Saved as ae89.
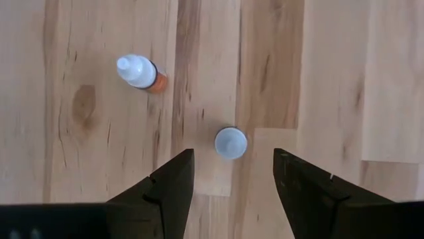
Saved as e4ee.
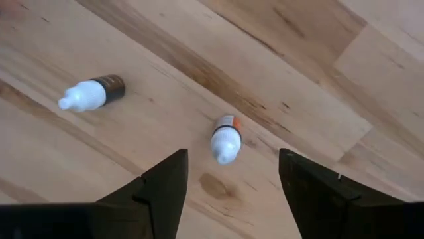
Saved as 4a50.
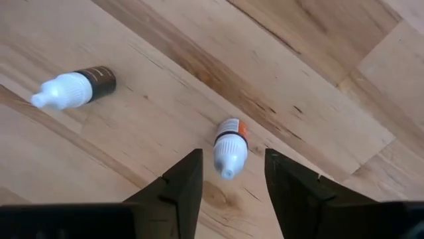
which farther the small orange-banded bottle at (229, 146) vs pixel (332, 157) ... pixel (332, 157)
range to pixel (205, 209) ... 17 cm
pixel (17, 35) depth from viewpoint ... 14 cm
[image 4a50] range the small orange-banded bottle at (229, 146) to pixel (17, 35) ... 15 cm
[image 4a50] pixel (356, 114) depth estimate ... 13 cm
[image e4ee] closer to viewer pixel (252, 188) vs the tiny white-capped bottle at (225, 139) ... the tiny white-capped bottle at (225, 139)
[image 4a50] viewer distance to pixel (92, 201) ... 18 cm
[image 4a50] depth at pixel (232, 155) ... 10 cm
